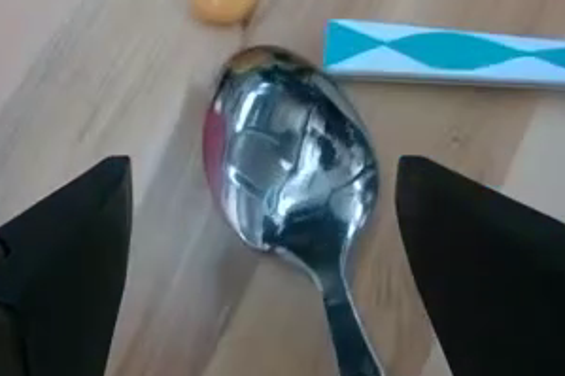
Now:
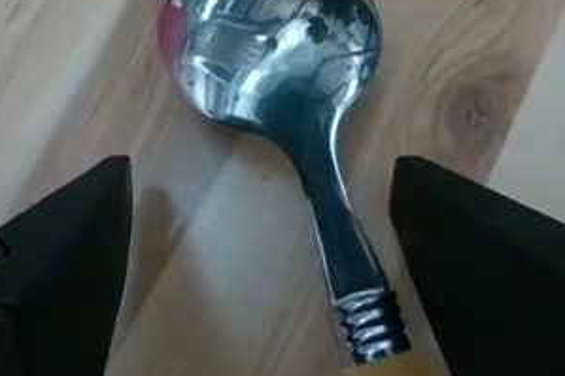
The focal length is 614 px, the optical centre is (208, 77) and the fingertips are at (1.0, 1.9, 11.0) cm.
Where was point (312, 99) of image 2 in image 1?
[326, 222]
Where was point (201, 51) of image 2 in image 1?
[234, 162]
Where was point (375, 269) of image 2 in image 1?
[377, 362]
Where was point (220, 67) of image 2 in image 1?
[249, 183]
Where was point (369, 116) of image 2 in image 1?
[370, 237]
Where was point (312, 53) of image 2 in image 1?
[324, 182]
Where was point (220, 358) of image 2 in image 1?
out of view
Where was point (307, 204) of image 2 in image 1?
[322, 309]
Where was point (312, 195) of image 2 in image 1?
[326, 301]
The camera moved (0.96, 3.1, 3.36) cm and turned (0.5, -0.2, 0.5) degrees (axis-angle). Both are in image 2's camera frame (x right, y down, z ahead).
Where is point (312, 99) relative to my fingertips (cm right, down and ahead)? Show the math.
In image 1: (326, 222)
Lens distortion: small
Corrected for the turn = (326, 222) rotated by (-0.5, 0.2, -0.5) degrees = (330, 227)
Parallax in y = 227 - 99 = 128 px
Pixels from centre = 227 - 77 = 150 px
Depth = (focal length * move down - pixels from centre * move ahead) / parallax = (614 * 3.1 - 150 * 3.36) / 128 = (1903.4 - 504) / 128 = 1399.4 / 128 = 10.9 cm
Right of the camera = (x - centre x) * depth / focal length = (312 - 208) * 10.9 / 614 = 1.8 cm
Down from the camera = (y - centre y) * depth / focal length = (99 - 77) * 10.9 / 614 = 0.4 cm
From the fingertips = (right, down, depth) - fingertips = (1.8, 0.4, 10.9) - (1.0, 1.9, 11.0) = (0.8, -1.5, -0.1) cm
Between the fingers? maybe
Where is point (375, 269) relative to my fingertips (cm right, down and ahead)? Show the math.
In image 1: (377, 362)
Lens distortion: small
Corrected for the turn = (377, 362) rotated by (-0.5, 0.2, -0.5) degrees = (383, 367)
Parallax in y = 367 - 269 = 98 px
Pixels from centre = 367 - 77 = 290 px
Depth = (focal length * move down - pixels from centre * move ahead) / parallax = (614 * 3.1 - 290 * 3.36) / 98 = (1903.4 - 974.4) / 98 = 929 / 98 = 9.5 cm
Right of the camera = (x - centre x) * depth / focal length = (375 - 208) * 9.5 / 614 = 2.6 cm
Down from the camera = (y - centre y) * depth / focal length = (269 - 77) * 9.5 / 614 = 3.0 cm
From the fingertips = (right, down, depth) - fingertips = (2.6, 3.0, 9.5) - (1.0, 1.9, 11.0) = (1.6, 1.1, -1.5) cm
Between the fingers? yes
